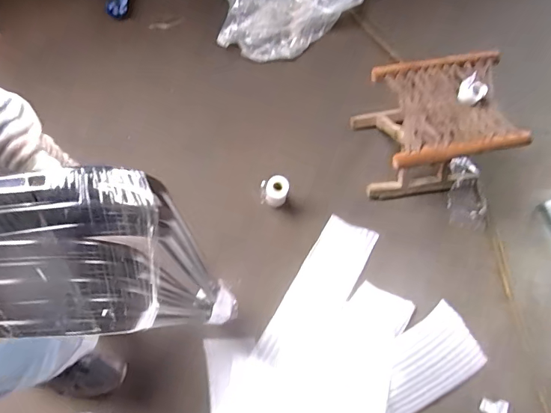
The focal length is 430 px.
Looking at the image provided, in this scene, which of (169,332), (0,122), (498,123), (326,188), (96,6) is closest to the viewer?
(0,122)

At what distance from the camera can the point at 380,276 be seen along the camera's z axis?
1.077 meters

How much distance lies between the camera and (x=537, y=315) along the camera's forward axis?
3.316 feet

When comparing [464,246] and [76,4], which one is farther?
[76,4]

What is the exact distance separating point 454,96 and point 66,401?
3.648 feet

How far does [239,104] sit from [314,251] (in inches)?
19.46

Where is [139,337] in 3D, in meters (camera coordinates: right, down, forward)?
(-0.329, 0.317, 1.034)

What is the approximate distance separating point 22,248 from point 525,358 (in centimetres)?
111.9

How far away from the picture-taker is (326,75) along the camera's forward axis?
1235 millimetres

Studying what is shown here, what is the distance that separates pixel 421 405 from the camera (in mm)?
1000

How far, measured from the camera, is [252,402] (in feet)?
3.324

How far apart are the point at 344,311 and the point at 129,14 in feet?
3.540

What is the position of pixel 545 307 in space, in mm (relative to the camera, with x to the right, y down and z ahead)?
(637, 239, 1007)

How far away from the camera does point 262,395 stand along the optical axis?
3.340 ft

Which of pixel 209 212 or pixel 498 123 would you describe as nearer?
pixel 498 123

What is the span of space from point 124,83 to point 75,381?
819mm

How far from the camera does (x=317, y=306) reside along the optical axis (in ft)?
3.522

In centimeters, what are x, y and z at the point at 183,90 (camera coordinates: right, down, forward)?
(-27.7, -35.2, 128.8)

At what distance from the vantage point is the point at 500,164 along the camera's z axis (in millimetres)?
1112

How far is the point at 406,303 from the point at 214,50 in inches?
34.82

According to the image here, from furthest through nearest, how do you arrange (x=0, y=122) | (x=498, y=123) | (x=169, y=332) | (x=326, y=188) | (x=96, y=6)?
(x=96, y=6), (x=326, y=188), (x=169, y=332), (x=498, y=123), (x=0, y=122)

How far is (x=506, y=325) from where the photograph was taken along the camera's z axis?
1026 millimetres

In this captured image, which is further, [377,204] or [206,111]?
[206,111]
